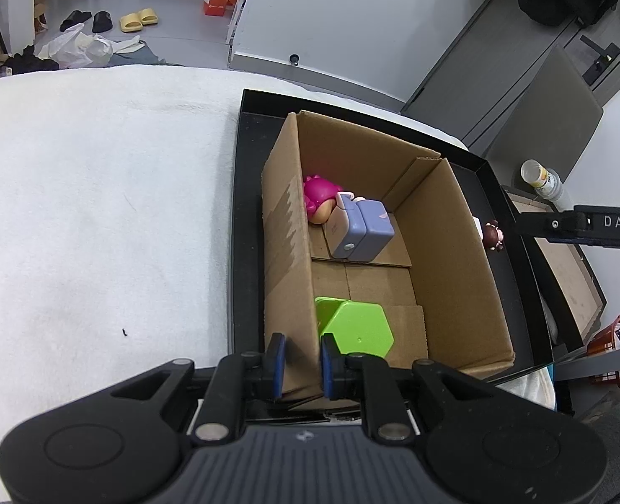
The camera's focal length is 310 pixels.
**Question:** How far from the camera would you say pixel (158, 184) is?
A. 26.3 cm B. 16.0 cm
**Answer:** A. 26.3 cm

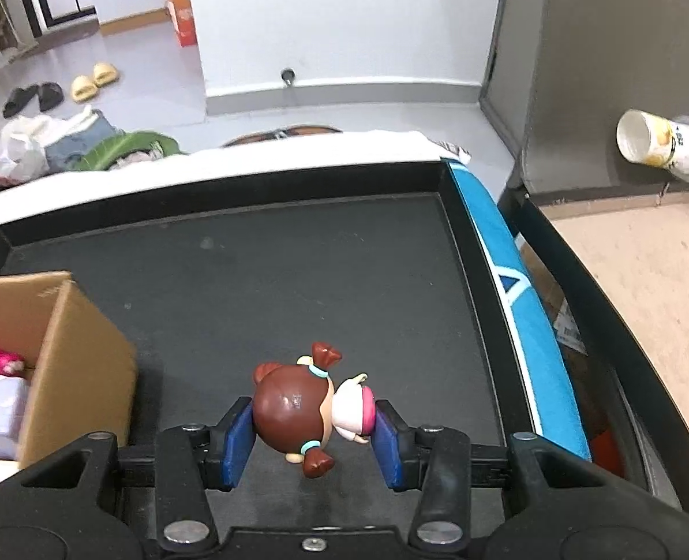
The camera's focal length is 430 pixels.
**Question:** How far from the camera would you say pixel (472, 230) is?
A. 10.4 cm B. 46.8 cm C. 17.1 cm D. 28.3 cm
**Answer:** D. 28.3 cm

